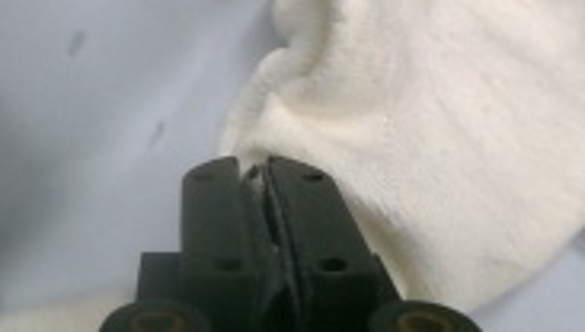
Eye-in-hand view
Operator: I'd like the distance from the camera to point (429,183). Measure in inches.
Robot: 4.1 inches
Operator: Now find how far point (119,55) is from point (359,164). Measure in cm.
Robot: 5.0 centimetres
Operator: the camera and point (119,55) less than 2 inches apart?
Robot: no
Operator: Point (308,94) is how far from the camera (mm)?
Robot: 100 millimetres
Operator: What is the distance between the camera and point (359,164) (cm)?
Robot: 10.1 centimetres
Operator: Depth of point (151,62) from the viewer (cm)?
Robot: 12.5 centimetres
